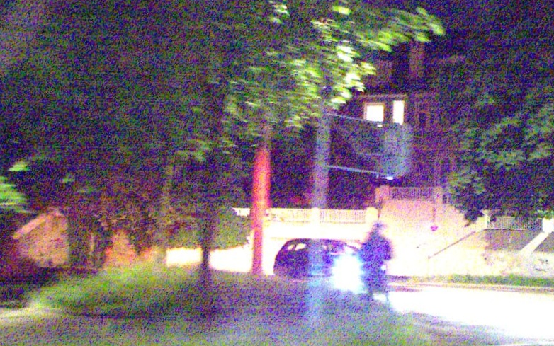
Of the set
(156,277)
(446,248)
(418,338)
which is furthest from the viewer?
(446,248)

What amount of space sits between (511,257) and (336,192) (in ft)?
33.8

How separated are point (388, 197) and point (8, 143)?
73.7ft

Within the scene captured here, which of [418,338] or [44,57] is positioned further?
[418,338]

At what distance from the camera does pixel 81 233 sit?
43.9 metres

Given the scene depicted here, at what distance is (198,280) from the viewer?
48.9 ft

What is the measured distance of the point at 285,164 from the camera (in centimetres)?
4043

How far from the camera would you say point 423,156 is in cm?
4559

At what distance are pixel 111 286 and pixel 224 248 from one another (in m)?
25.9

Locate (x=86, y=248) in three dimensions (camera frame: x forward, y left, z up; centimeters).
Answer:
(4381, 1122, -447)

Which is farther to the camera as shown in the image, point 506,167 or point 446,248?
point 446,248

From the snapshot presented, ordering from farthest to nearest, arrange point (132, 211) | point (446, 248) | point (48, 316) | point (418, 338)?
point (132, 211) → point (446, 248) → point (48, 316) → point (418, 338)

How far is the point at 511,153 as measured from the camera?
2784 cm

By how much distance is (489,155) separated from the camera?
2554 cm

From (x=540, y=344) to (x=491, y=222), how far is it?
1088 inches

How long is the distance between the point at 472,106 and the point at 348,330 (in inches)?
811

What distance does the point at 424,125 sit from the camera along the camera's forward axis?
4585 cm

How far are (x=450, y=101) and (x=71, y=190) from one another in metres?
15.4

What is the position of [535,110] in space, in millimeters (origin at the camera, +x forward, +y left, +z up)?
(24550, -9347, 2237)

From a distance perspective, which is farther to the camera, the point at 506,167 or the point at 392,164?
the point at 506,167

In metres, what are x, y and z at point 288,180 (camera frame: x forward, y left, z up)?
(43.02, -0.83, -0.46)

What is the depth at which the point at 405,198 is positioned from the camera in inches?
1567

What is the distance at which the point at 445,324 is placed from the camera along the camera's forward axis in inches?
464
